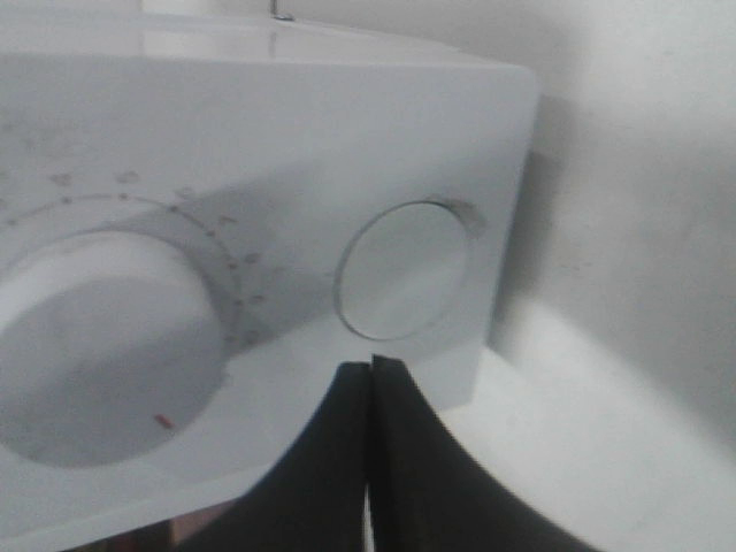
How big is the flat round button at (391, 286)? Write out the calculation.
Actual span ≈ 3.7 cm
Endpoints: (364, 337), (438, 203)
Span in the image = sqrt((438 - 364)^2 + (337 - 203)^2) = 153 px
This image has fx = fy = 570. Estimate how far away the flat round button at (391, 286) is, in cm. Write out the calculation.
Distance from the camera = focal length * actual span / span in the image = 570 * 3.7 / 153 = 13.8 cm
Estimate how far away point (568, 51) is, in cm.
14.5
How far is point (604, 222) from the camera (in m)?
0.140
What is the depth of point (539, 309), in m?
0.162
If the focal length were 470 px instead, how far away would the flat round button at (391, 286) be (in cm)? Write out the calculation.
Distance from the camera = focal length * actual span / span in the image = 470 * 3.7 / 153 = 11.4 cm
